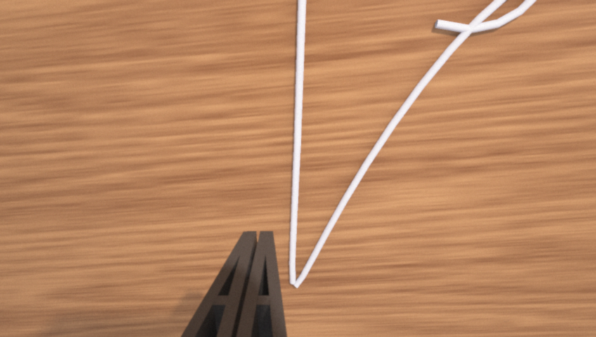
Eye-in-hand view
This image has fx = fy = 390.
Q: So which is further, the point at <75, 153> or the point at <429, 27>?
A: the point at <75, 153>
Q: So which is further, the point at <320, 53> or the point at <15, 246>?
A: the point at <15, 246>
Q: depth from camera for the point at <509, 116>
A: 172 mm
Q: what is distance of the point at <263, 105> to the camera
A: 175 mm
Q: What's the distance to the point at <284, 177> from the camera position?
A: 190 mm
